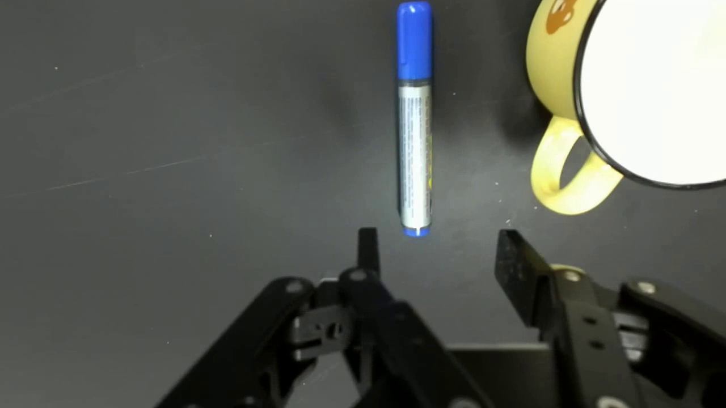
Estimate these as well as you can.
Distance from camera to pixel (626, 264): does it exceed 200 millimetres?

Yes.

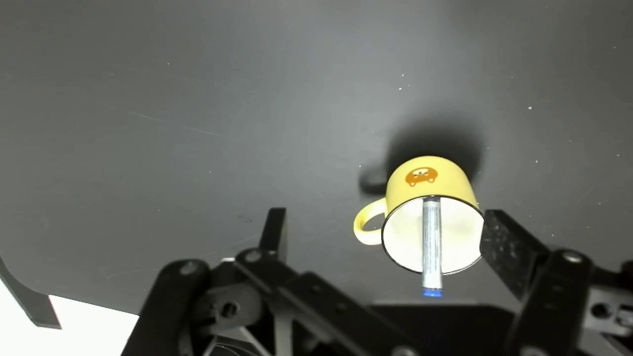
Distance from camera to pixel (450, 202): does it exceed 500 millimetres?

No.

